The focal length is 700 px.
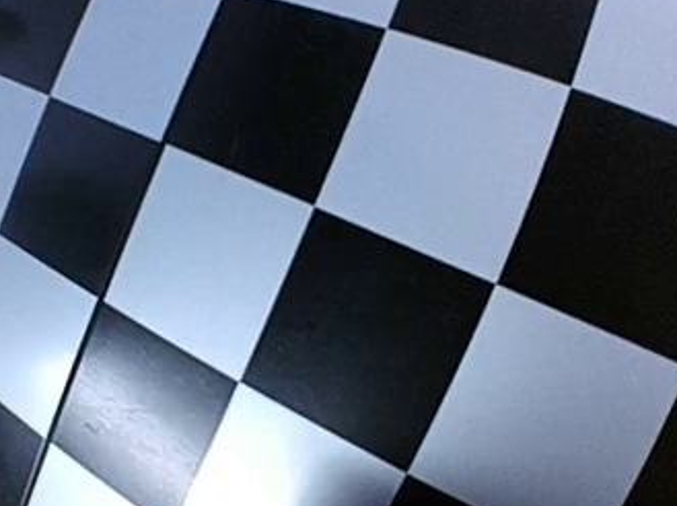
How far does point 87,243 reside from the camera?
4.99 inches

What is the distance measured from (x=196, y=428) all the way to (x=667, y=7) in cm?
10.3

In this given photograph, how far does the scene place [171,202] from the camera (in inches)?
4.78

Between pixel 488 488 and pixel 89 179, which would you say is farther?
pixel 89 179

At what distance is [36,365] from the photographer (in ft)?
0.423

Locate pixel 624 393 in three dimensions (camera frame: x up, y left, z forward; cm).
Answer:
(-2.0, -4.1, 9.4)

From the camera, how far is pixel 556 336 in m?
0.098

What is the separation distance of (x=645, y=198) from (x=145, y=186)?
3.35 inches

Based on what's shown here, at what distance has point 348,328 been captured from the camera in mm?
109

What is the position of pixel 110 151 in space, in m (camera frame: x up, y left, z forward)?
(0.019, 0.043, 0.127)

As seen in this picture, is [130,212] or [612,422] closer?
[612,422]

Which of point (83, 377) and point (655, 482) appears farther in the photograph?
point (83, 377)

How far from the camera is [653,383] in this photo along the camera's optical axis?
0.306 ft

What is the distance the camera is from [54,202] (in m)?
0.131

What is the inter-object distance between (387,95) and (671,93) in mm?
45

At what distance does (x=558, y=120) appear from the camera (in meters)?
0.101

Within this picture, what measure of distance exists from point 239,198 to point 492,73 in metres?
0.047

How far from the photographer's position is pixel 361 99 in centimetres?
11.1

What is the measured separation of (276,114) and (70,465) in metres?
0.077

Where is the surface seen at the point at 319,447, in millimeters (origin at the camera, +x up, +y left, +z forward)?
(-31, 2, 109)

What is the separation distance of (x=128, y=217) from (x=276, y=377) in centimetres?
4.1
